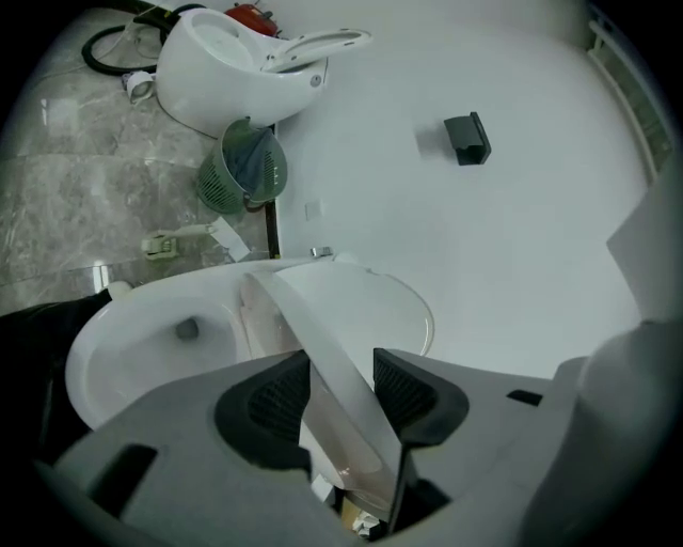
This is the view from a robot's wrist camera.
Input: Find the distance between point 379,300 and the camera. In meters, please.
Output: 0.353 m
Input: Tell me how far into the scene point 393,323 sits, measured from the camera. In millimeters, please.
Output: 351 mm
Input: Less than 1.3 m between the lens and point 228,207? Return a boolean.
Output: true
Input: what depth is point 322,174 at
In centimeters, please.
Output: 73.5 cm
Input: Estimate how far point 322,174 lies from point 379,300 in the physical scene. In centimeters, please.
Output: 69.8 cm
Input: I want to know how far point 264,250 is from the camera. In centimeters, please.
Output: 92.1 cm
